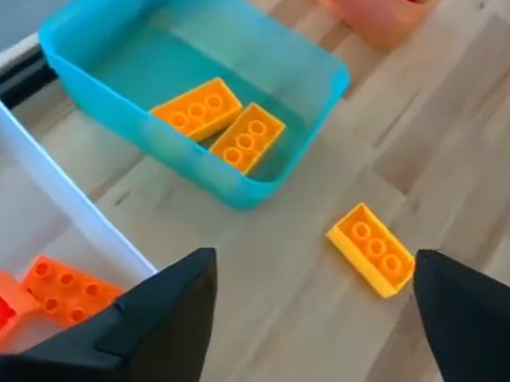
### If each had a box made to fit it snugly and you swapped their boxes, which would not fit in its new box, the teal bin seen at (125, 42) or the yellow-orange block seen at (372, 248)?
the teal bin

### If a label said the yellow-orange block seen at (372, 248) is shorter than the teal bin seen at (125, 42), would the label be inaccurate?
no

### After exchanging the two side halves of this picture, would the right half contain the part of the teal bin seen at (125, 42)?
yes

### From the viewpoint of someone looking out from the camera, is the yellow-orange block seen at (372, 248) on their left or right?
right

